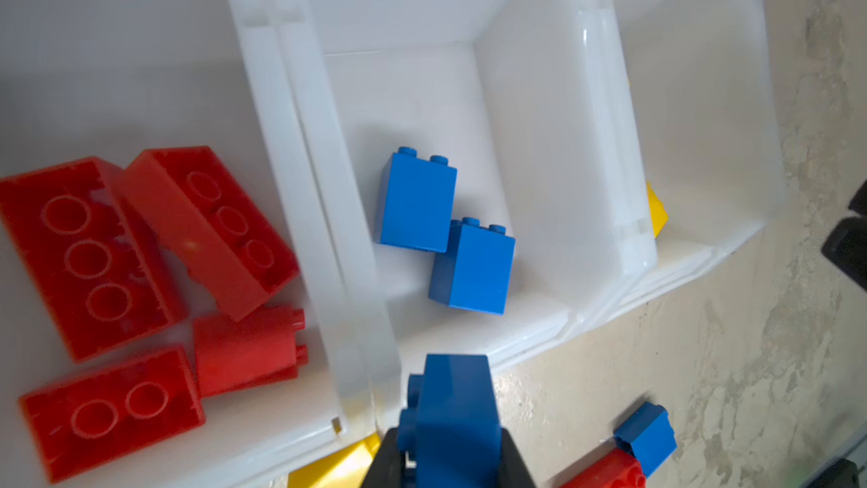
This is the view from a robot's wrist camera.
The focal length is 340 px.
Query: If the photo were rotated 90 degrees counterclockwise, would the blue lego located at (416,195) appear below or above the blue brick located at (643,436)?
Result: below
Query: Suppose an object were set at the exact midpoint of the slim red lego located at (95,417) and the blue brick located at (643,436). Would it show up right of the slim red lego located at (95,417) in the image?
Result: yes
Query: Which side of the image, right or left, is farther from the slim red lego located at (95,417)?
Result: right
